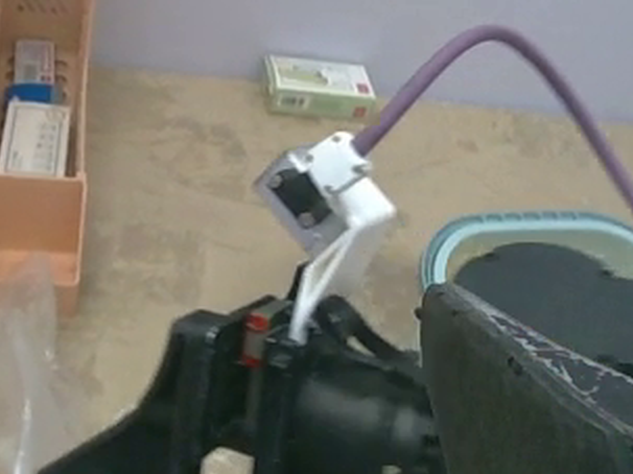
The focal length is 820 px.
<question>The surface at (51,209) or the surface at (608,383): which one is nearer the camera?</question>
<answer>surface at (608,383)</answer>
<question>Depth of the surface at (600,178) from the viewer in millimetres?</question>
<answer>925</answer>
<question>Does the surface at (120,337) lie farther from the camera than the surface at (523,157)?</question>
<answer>no</answer>
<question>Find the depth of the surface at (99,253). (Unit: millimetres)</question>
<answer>661</answer>
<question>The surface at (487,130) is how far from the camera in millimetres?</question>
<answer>925</answer>
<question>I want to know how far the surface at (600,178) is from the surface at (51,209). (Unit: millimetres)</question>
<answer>606</answer>
